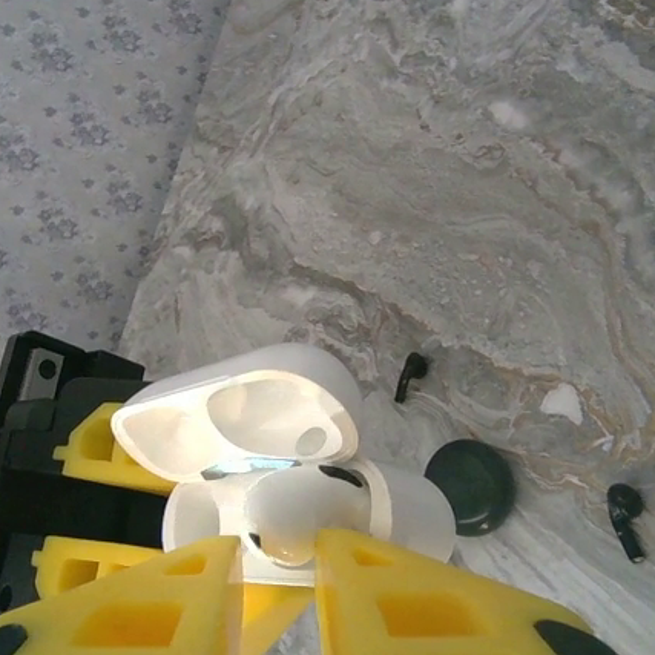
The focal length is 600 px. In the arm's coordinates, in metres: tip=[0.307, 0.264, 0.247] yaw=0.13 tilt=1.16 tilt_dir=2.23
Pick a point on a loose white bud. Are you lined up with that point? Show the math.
Loose white bud: pixel (295, 510)
Going straight down, the gripper lands at: (293, 561)
Gap right in the image ~ 0.001 m
Gap up in the image ~ 0.008 m
Image right, in the arm's axes = (cos(yaw), sin(yaw)) = (cos(0.13), sin(0.13)) = (0.992, 0.130)
Image up, in the arm's axes = (-sin(yaw), cos(yaw)) = (-0.130, 0.992)
Move = gap right * image right + gap up * image up = 0.001 * (0.992, 0.130) + 0.008 * (-0.130, 0.992) = (0.000, 0.008) m
New position = tip + move = (0.307, 0.264) + (0.000, 0.008) = (0.307, 0.272) m
Distance to move = sqrt(0.000**2 + 0.008**2) = 0.008 m
Lined up (within 0.02 m)? 0.008 < 0.02, so yes
